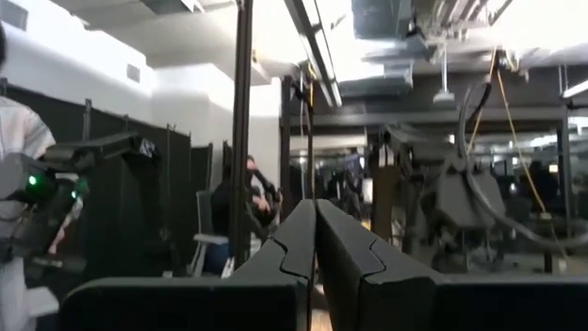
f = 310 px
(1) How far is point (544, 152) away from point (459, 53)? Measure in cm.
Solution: Around 182 cm.
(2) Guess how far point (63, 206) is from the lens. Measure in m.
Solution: Around 0.52 m.
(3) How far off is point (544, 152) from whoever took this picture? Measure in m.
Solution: Around 4.15 m.
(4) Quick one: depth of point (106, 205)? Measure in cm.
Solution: Around 265 cm.
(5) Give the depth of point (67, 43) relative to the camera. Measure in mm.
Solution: Around 3009 mm.
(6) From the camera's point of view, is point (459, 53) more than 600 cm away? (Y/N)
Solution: N.
